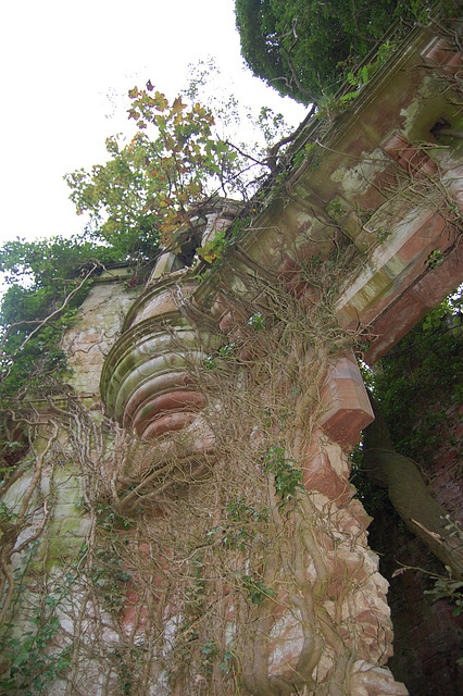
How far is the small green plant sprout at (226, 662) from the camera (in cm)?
285.4
